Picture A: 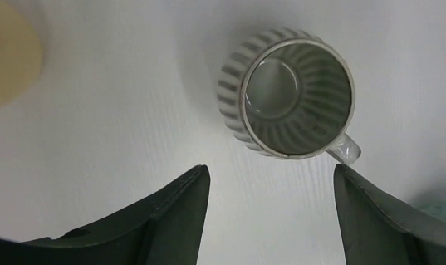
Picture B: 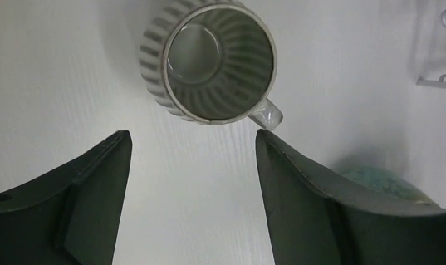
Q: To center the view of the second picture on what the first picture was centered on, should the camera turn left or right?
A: left
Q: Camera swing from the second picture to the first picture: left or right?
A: left
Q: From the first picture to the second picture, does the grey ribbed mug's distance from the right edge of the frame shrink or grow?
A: grow
